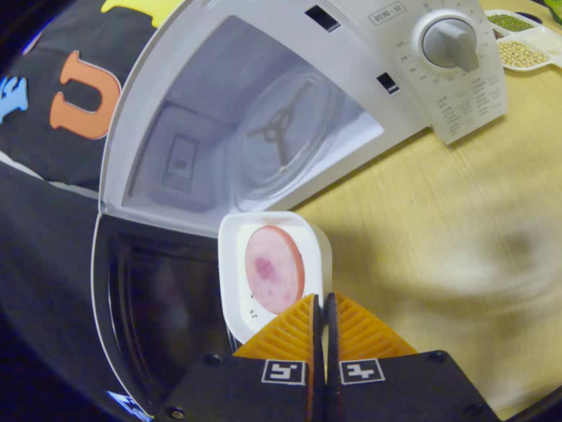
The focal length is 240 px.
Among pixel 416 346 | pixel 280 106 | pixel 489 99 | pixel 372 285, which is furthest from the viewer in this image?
pixel 280 106

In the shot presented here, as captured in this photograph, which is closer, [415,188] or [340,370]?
[340,370]

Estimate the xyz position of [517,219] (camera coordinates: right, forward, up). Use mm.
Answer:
(190, 121, -11)

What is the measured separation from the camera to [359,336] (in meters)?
0.09

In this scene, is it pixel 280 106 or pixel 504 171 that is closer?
pixel 504 171

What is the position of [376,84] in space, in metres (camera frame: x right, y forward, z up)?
(0.065, 0.138, 0.103)

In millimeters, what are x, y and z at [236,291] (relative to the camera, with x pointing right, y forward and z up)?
(-46, 220, -89)

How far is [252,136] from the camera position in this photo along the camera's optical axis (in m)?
0.36

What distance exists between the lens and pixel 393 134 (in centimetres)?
19.3

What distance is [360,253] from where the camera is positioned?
0.24 meters

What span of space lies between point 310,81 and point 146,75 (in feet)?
0.82

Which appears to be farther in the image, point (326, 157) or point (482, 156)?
point (326, 157)

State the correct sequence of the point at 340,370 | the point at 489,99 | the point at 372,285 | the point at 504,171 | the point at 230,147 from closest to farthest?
the point at 340,370, the point at 489,99, the point at 504,171, the point at 372,285, the point at 230,147

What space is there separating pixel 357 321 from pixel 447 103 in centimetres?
16.8

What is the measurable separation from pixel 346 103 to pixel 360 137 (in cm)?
6.2

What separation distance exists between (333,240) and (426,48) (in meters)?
0.23

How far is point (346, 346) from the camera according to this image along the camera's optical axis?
85 millimetres

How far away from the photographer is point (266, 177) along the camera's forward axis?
310 millimetres

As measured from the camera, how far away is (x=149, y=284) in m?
0.32

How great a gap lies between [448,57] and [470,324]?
8.95 inches

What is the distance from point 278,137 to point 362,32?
0.23m

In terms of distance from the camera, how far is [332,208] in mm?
278

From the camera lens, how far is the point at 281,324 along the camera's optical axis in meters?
0.11
